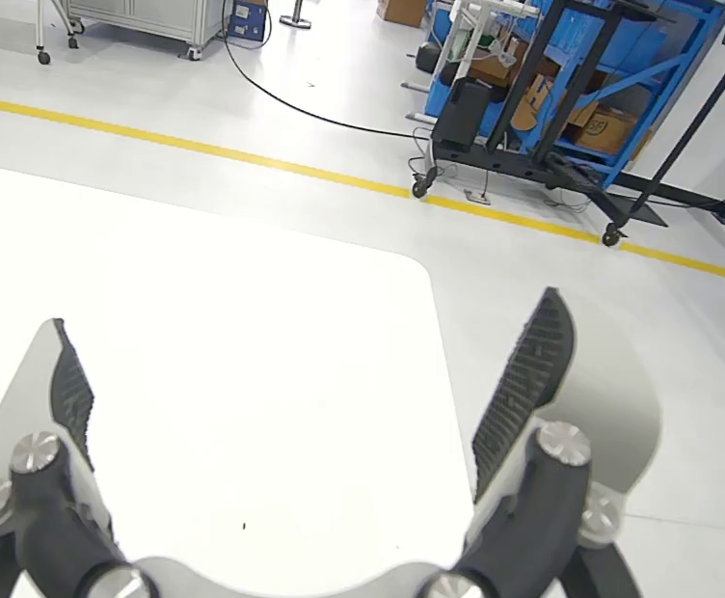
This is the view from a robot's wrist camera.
distance from camera to point <312, 12> - 15.5 feet.
distance from camera to point <72, 0> - 8.1 feet.
point <479, 361> depth - 5.1 feet.
point <446, 155> depth value - 7.7 feet.
point <312, 12>–point <72, 0> distance - 9.3 feet.
